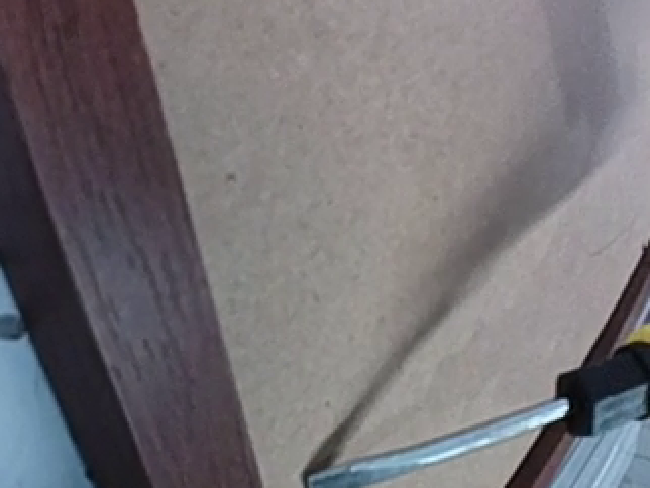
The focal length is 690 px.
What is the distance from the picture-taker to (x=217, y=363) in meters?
0.076

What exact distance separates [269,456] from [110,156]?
5.6 centimetres

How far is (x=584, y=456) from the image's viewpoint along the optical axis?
0.308 m

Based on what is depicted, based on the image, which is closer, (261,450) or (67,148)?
(67,148)

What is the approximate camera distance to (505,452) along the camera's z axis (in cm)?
18.2

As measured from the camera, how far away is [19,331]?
0.069m

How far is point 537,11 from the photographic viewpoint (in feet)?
0.494

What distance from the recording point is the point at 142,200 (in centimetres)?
6.4

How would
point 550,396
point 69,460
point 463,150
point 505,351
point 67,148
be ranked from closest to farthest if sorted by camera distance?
point 67,148 → point 69,460 → point 463,150 → point 505,351 → point 550,396

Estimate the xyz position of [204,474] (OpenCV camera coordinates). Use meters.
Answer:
(-0.014, 0.027, 0.078)

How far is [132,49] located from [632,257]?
25.2 cm

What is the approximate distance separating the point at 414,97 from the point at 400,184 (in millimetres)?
15

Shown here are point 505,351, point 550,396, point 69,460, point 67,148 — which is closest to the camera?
point 67,148

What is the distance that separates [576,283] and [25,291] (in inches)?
6.91

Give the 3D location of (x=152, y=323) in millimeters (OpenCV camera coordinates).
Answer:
(-17, 8, 68)

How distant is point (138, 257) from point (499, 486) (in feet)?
0.506

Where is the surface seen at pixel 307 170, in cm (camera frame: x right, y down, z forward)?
(-0.2, -1.0, 9.5)

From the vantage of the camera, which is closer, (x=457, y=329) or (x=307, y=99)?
(x=307, y=99)

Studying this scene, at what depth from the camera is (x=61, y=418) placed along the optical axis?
7.5 centimetres

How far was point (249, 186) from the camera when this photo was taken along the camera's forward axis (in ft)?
0.284

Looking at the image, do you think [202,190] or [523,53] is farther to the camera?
[523,53]

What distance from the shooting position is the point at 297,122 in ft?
0.301
